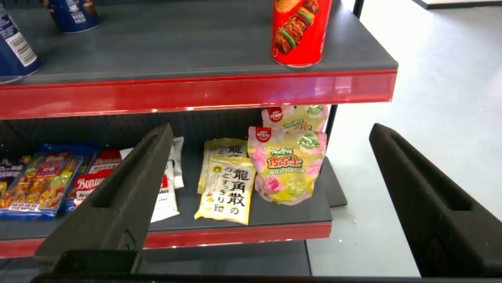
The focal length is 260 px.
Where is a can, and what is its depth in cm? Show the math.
Position in the image: (300, 19)
Endpoints: (272, 33), (325, 33)
Apparent size = 325 − 272 = 53 px
Real size ≈ 6.0 cm
Depth = focal length × real size ÷ apparent size = 260 × 6.0 ÷ 53 = 29.4 cm
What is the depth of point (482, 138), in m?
1.621
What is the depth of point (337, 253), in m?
1.116
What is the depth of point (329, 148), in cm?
154.0
